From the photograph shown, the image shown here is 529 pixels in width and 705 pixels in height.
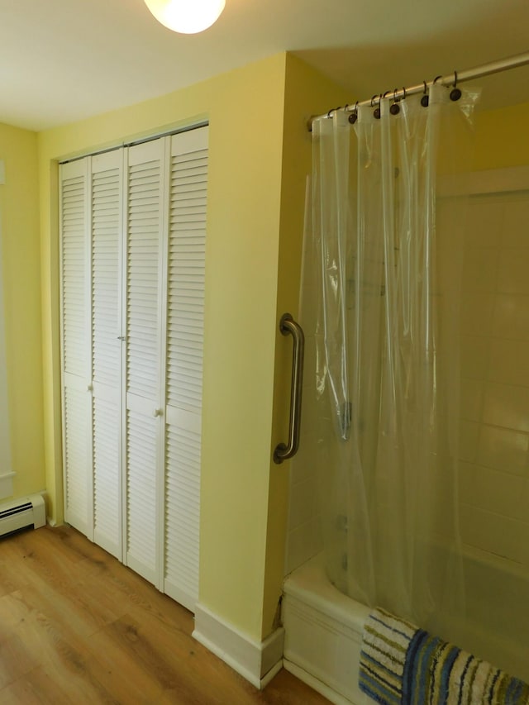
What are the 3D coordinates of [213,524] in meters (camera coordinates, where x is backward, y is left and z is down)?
(-1.65, 0.19, 0.65)

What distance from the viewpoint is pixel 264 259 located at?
1.41m

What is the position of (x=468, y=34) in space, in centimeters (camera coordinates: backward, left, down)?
(-118, -55, -86)

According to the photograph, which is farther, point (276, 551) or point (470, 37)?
point (276, 551)

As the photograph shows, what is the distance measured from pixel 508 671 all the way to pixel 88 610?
5.41 ft

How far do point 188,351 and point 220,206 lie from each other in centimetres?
56

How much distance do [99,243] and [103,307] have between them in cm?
30

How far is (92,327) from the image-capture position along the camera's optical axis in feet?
7.07

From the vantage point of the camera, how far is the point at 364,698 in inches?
55.8

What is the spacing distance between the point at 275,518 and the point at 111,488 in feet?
3.39

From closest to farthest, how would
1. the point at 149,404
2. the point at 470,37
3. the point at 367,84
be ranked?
the point at 470,37 → the point at 367,84 → the point at 149,404

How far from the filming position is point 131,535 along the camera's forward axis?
6.82ft

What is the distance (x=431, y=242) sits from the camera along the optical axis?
3.92 ft

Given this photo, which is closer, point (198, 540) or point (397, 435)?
point (397, 435)

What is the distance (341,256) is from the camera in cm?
140

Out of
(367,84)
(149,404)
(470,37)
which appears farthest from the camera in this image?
(149,404)

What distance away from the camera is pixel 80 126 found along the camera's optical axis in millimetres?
2043

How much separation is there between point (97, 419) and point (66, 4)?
1678 mm

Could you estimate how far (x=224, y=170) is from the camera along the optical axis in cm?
149

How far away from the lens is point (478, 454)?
1741mm

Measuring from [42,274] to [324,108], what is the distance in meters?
1.70

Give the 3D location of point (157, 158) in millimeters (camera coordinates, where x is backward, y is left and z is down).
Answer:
(-1752, 430, -780)

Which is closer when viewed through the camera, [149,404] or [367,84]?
[367,84]
